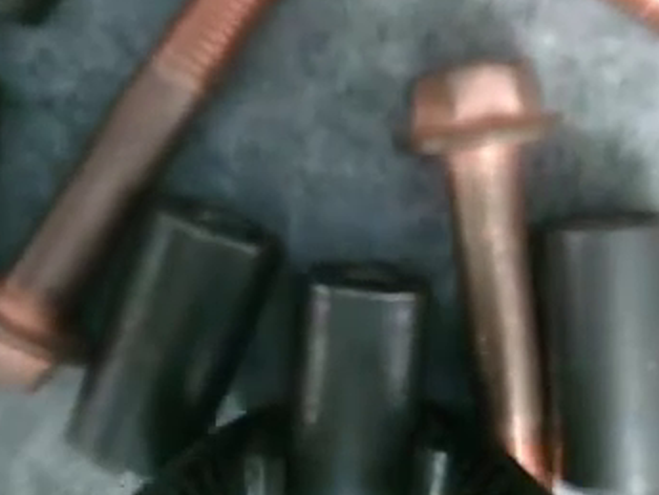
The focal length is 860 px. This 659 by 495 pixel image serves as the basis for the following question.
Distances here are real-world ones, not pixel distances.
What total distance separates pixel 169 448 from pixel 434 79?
0.182 feet

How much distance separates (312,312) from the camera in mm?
100

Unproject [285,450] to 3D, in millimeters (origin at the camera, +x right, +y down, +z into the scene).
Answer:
(-5, 25, 106)

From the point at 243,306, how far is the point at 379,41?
0.038 metres

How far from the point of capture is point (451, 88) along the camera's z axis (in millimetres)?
97

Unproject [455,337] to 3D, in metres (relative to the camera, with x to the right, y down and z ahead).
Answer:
(0.017, 0.012, 0.115)

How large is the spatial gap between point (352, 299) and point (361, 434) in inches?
0.64

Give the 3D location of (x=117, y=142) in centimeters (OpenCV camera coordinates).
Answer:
(-2.6, -1.3, 10.9)

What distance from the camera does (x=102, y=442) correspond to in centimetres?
10.9

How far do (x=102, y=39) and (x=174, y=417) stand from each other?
0.049 metres

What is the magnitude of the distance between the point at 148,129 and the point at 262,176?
1.6 cm

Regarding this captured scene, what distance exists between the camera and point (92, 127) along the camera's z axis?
11.6 cm

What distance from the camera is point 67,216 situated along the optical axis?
110 mm

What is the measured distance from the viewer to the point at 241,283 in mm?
104

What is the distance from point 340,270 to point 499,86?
0.096ft

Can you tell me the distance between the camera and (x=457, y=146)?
3.88 inches

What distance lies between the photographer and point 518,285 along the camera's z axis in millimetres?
104

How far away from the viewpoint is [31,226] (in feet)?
0.391
